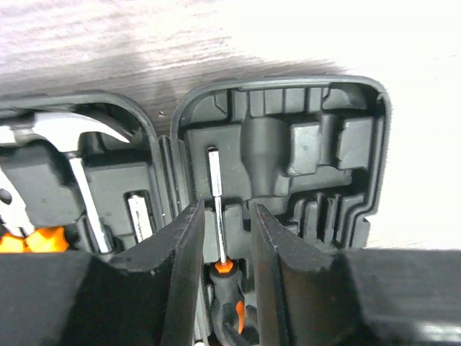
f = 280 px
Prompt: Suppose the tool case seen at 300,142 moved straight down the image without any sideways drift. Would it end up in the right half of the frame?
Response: yes

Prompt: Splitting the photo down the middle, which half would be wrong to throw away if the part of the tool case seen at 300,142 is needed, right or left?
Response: right

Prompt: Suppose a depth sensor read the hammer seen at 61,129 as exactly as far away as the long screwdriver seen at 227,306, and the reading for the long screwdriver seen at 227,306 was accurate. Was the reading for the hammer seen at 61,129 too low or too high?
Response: too high

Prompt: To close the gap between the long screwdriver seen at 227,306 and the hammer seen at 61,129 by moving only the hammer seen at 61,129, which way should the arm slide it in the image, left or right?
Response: right

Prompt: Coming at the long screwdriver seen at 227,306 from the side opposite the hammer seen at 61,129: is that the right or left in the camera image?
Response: right

